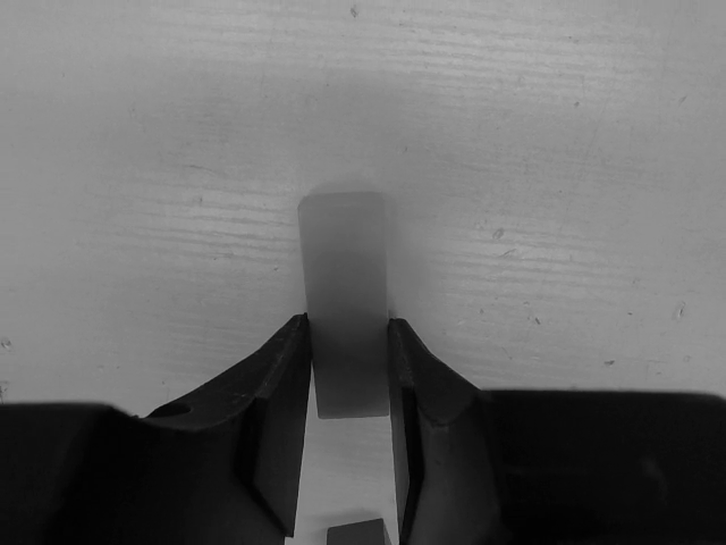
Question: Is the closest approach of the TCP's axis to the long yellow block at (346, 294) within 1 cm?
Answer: No.

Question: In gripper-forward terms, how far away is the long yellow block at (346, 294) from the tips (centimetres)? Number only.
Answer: 0.5

